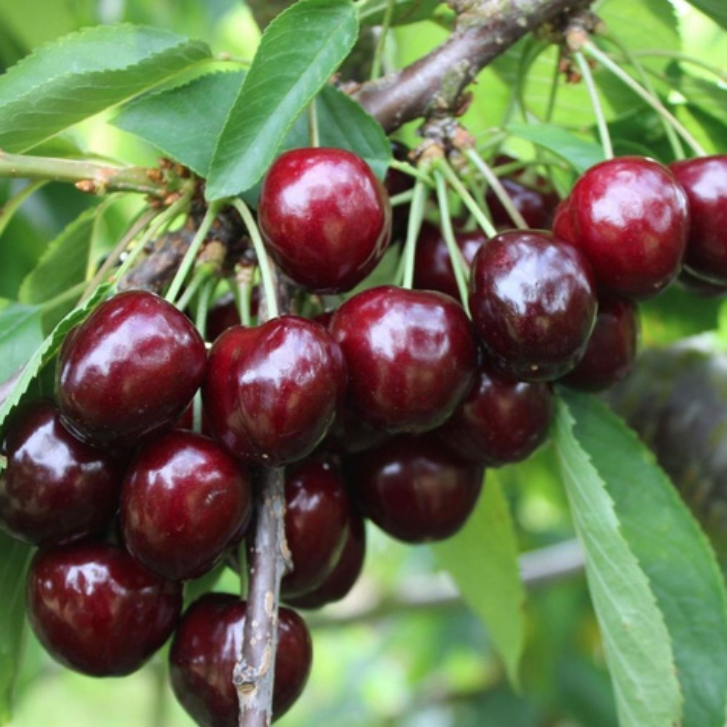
**Question:** Tell me how far into the scene the green leaf at pixel (x=490, y=571) sits, measured from the camera. I need it in mm. A rough figure will do. Number only.
**Answer:** 350

**Question:** Tell me how far into the scene the dark red cherry at pixel (x=129, y=369) sits, measured from the camera. I need it in mm. A rough figure will do. Number only.
**Answer:** 266

**Question:** Tell me how far into the scene pixel (x=441, y=400) sits, measured from the camera. I need it in mm. A rough figure will do. Number only.
**Answer:** 282

**Question:** Tell me how far into the scene pixel (x=83, y=449) sits, measured from the camera. I need it in mm. A rough figure will do. Number only.
**Answer:** 279

**Question:** Tell me how far into the scene the cherry stem at pixel (x=452, y=241) sits, measured from the camera. I need it in mm. A rough figure will do. Number only.
**Answer:** 300

**Question:** Tell me how far into the scene pixel (x=706, y=365) sits, measured from the camera. I need it in mm. A rough figure will do. Number only.
**Answer:** 424

**Question:** From this vantage point, how far off is pixel (x=71, y=574)? I need it in mm. A rough figure will do. Number only.
**Answer:** 280

**Question:** Measure the dark red cherry at pixel (x=129, y=369) to the green leaf at pixel (x=490, y=571), straight line. I need it in mm. A rough figure will do. Number only.
**Answer:** 113

